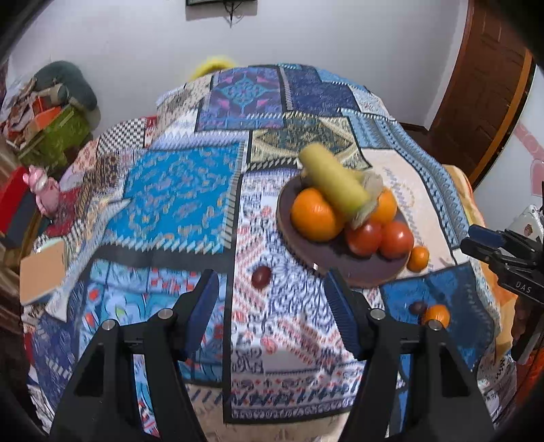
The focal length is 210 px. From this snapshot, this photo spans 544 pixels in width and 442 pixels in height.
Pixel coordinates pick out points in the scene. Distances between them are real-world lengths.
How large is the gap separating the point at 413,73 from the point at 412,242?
1969 millimetres

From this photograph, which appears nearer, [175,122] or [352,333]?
[352,333]

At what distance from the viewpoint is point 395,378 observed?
0.040m

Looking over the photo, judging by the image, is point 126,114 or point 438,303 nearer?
point 438,303

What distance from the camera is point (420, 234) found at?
10.69 inches

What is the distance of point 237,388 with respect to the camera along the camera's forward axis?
5.32 inches

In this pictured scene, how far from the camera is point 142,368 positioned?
139 millimetres

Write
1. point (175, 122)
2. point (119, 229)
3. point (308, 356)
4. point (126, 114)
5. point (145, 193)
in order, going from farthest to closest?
1. point (126, 114)
2. point (175, 122)
3. point (145, 193)
4. point (119, 229)
5. point (308, 356)

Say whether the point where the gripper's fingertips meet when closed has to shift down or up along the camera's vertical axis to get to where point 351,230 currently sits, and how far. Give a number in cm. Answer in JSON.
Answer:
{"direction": "up", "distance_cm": 2.4}

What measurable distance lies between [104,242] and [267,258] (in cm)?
22.5

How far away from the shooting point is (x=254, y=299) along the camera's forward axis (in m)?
0.199

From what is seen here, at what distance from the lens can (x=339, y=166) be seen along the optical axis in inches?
8.18

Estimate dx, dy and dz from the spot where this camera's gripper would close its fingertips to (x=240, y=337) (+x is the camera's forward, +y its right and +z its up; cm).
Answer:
(3.9, -2.9, -7.4)

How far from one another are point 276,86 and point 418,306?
549 millimetres

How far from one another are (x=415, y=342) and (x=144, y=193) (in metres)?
0.358

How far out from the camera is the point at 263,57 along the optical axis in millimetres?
1029

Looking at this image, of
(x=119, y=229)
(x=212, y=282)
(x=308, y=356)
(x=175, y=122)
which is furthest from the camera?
(x=175, y=122)

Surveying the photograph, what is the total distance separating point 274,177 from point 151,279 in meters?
0.216

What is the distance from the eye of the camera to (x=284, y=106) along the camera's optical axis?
0.447 meters

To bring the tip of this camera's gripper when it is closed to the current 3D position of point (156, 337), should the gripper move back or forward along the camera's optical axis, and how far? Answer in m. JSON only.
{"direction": "back", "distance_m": 0.074}

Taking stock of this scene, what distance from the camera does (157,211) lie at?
263 mm

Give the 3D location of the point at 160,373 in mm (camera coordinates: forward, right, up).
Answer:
(42, -33, -45)

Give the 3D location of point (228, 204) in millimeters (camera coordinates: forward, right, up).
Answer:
(273, -59, 21)

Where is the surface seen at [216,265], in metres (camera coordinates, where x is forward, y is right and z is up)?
(0.221, -0.062, -0.050)

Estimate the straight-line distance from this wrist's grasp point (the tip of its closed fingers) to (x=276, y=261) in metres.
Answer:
0.100

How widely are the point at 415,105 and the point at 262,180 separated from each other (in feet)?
7.119

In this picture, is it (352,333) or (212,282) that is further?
(212,282)
